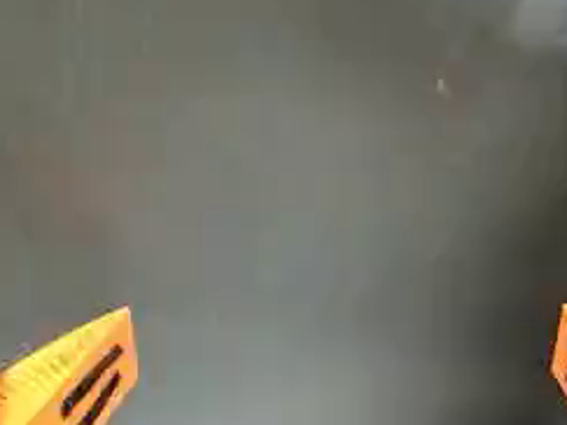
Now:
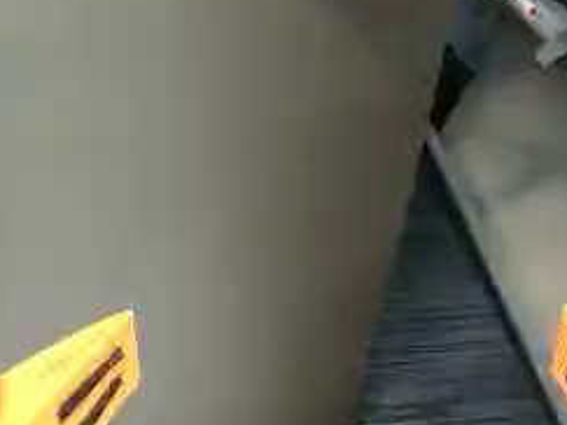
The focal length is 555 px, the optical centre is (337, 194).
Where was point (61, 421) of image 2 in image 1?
on the gripper
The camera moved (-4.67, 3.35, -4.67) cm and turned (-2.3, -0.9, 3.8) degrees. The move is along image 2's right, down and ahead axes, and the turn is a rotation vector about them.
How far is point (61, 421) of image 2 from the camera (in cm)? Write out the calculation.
In image 1: it moves with the camera, so can't triangulate
Depth: about 14.3 cm
